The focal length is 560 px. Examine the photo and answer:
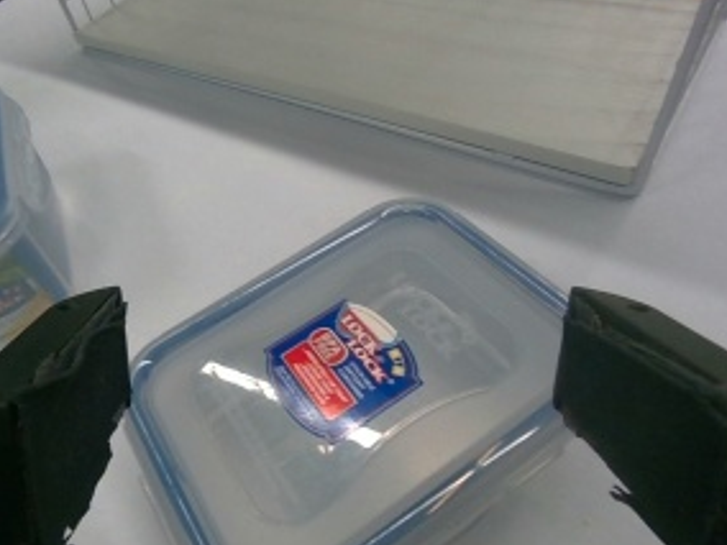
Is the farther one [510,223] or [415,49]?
[415,49]

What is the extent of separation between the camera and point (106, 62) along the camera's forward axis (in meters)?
0.391

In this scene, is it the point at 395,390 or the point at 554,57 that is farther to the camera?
the point at 554,57

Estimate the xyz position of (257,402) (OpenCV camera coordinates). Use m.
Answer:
(-0.030, 0.037, 0.153)

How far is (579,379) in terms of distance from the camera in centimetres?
9.5

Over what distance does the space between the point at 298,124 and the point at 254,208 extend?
69 mm

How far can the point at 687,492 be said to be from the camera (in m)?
0.075

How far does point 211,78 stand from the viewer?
353mm

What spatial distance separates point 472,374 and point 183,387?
83mm

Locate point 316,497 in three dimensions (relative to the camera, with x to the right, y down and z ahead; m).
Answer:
(-0.012, 0.056, 0.137)

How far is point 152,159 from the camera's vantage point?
12.38 inches

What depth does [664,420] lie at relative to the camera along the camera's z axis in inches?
3.06

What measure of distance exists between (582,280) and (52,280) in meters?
0.221

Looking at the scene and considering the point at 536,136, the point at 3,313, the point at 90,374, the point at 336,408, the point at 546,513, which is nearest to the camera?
the point at 90,374

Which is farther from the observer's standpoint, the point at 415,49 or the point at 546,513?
the point at 415,49

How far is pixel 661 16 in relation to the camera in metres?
0.325

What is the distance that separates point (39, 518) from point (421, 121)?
26.2 centimetres

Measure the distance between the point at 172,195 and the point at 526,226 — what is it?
18.0 cm

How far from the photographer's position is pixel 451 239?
189mm

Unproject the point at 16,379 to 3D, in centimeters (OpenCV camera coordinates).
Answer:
(-4.3, 1.3, 6.5)

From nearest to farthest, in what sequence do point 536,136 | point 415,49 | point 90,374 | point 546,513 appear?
point 90,374 → point 546,513 → point 536,136 → point 415,49

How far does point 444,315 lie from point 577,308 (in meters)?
0.073

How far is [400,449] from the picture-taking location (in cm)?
14.3
